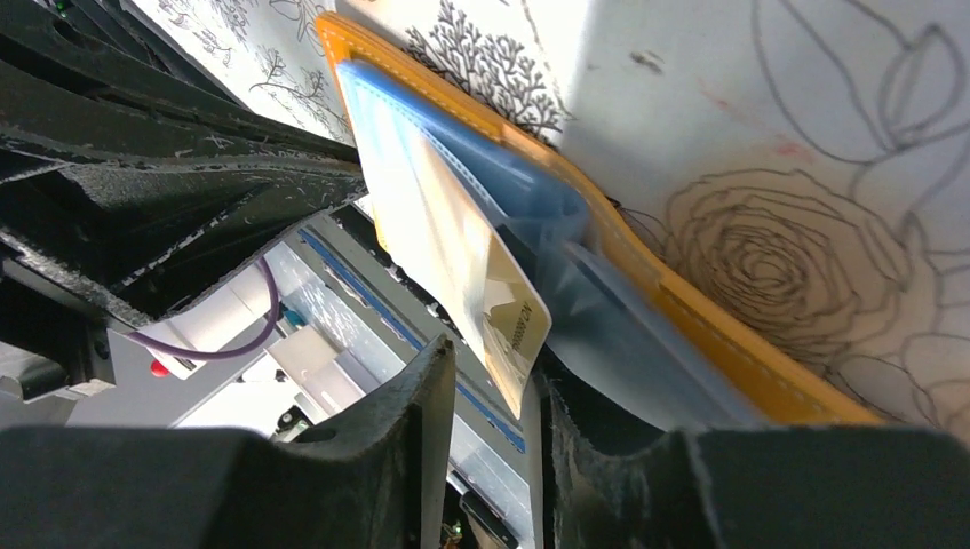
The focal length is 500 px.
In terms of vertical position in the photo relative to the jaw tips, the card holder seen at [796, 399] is further down.
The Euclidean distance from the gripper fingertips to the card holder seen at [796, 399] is 85 millimetres.
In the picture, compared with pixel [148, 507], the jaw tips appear higher.
